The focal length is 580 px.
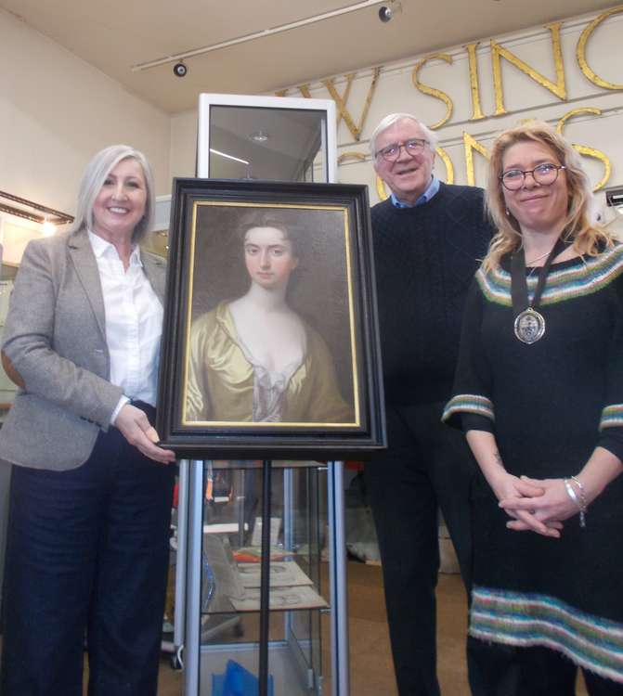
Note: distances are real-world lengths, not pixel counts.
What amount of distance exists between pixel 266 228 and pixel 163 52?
12.2 feet

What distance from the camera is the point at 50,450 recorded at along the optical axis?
1.22 metres

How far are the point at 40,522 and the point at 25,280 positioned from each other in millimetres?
521

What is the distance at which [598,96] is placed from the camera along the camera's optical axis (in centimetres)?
375

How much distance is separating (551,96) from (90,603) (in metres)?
4.04

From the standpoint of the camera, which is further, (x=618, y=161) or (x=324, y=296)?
(x=618, y=161)

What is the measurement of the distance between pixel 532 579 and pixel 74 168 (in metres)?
4.08

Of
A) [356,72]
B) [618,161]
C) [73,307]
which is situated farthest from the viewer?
[356,72]

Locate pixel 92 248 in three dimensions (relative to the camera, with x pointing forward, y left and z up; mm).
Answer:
(1360, 517, 235)

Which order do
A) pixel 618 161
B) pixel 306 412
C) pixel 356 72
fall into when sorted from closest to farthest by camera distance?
1. pixel 306 412
2. pixel 618 161
3. pixel 356 72

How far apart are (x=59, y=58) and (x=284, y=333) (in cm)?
396

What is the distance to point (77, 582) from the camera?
124 cm

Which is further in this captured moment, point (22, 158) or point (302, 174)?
point (22, 158)

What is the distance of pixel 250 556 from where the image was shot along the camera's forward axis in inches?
65.2

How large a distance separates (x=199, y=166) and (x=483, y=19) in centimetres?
315

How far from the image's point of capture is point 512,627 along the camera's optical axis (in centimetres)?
102

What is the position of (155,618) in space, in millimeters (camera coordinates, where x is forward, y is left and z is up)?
(1354, 366, -635)

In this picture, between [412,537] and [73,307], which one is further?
[412,537]

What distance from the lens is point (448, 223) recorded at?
5.06 ft

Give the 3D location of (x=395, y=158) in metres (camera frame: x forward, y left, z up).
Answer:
(1.55, -0.23, 0.51)

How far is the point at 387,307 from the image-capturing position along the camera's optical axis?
1.53 m

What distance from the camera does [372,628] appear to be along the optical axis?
2650 millimetres

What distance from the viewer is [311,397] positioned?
1.02 metres
